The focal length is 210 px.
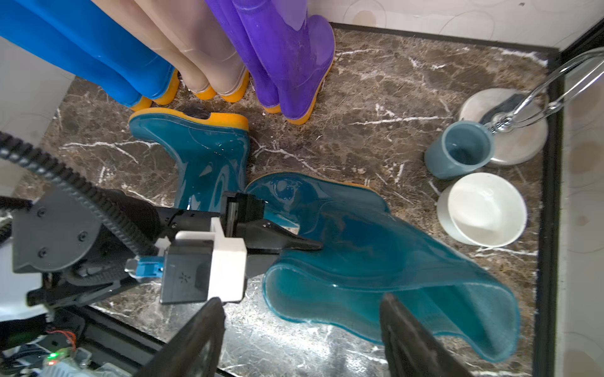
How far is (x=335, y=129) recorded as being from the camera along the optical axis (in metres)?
0.446

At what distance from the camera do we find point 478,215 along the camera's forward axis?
0.364m

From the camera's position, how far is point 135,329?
407 mm

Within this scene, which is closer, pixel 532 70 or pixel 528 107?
pixel 528 107

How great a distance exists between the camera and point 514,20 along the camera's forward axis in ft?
1.391

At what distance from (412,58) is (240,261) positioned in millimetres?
532

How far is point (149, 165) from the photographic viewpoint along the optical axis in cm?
48.5

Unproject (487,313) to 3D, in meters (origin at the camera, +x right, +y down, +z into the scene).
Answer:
(0.124, 0.078, 0.140)

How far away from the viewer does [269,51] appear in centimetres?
26.2

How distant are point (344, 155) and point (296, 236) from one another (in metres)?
0.261

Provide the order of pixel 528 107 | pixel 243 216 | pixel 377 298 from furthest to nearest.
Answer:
pixel 528 107 → pixel 243 216 → pixel 377 298

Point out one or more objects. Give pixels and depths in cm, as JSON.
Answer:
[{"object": "grey-blue cup", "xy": [461, 150], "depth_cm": 37.4}, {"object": "white bowl", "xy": [483, 212], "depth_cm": 36.3}]

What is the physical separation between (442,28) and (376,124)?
0.892 feet

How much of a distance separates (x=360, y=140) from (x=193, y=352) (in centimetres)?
42.1

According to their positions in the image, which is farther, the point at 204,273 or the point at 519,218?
the point at 519,218

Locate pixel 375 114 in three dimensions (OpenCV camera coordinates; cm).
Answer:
(15.6, -14.2, 44.3)

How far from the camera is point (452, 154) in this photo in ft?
1.267

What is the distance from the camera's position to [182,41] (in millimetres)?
326
